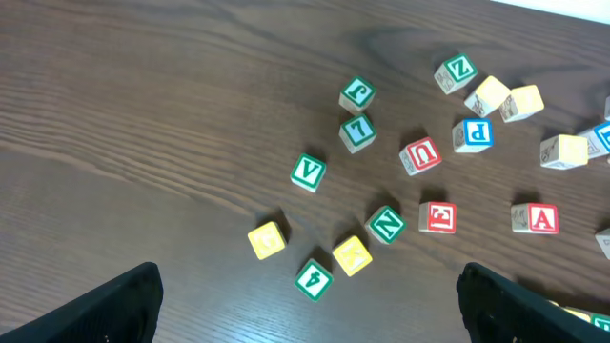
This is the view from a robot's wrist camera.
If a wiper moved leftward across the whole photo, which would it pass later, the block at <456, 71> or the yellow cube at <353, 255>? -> the yellow cube
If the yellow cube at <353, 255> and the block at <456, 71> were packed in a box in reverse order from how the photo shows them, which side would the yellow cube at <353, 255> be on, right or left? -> right
